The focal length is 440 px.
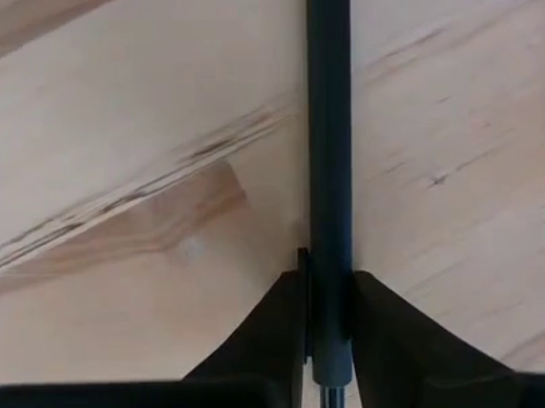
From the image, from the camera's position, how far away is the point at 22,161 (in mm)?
94

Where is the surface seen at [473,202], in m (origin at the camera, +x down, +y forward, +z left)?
(0.000, 0.098, -0.046)

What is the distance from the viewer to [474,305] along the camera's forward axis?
3.98 inches

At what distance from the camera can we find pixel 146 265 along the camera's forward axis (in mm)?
98

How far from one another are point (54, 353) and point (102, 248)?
0.091 ft

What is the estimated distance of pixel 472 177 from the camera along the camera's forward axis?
97 millimetres

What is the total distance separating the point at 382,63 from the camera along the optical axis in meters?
0.094

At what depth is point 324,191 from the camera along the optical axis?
95 mm

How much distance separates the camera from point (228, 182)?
96 mm

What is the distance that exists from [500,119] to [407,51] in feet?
0.086

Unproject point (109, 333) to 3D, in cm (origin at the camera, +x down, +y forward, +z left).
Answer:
(3.0, 9.9, 3.7)

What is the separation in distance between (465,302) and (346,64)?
0.062m

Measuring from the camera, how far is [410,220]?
0.098 meters

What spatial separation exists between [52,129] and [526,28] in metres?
0.105

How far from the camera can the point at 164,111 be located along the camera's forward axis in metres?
0.094

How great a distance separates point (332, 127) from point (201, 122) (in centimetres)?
2.8

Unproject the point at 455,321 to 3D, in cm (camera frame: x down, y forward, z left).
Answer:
(2.8, 10.1, -4.4)
